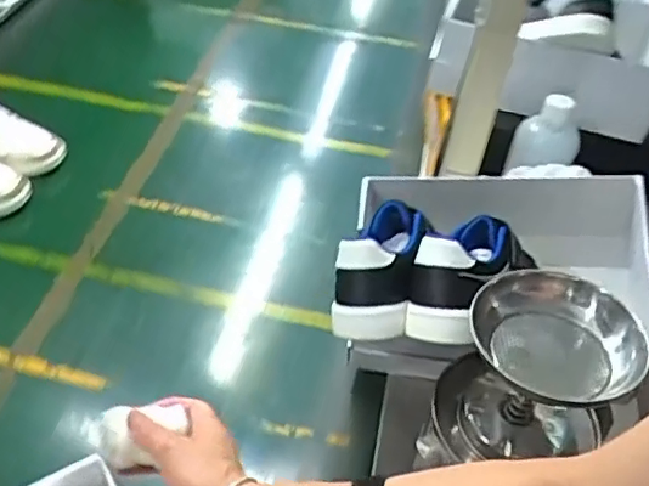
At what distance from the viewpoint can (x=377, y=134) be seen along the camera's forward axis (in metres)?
1.302

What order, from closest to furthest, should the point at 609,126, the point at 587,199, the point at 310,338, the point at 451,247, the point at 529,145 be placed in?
the point at 451,247 → the point at 587,199 → the point at 310,338 → the point at 529,145 → the point at 609,126

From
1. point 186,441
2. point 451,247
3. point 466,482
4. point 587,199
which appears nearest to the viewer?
point 466,482

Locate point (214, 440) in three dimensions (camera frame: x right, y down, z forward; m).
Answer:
(-0.077, 0.138, 0.488)

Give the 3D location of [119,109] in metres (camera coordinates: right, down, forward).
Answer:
(-0.368, -0.239, 1.258)

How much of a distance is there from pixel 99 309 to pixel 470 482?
616 millimetres

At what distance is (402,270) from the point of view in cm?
60.7

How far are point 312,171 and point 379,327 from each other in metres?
0.610

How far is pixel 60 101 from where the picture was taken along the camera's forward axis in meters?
1.262

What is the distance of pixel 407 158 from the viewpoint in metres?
1.174

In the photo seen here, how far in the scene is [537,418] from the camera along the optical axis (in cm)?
58.8

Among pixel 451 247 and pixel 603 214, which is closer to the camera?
pixel 451 247

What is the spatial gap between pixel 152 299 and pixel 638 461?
2.163 feet

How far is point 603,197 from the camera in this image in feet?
2.518

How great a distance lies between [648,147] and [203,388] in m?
0.688

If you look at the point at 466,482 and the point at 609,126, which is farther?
the point at 609,126

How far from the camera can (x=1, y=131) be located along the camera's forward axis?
3.244 feet

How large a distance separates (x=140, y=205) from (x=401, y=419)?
0.462 metres

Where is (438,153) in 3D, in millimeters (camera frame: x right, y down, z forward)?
(171, -135, 1055)

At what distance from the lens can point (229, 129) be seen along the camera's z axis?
1201 mm

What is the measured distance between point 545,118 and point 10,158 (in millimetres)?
741

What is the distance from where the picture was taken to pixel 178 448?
47.7 centimetres
